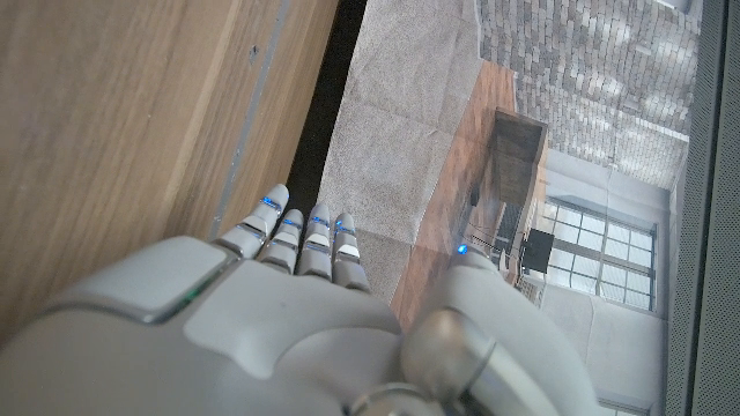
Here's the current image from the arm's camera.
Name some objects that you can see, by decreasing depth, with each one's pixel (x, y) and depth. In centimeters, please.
window: [592, 253]; 53.9 cm
black monitor: [538, 246]; 52.3 cm
wooden desk: [127, 126]; 12.7 cm

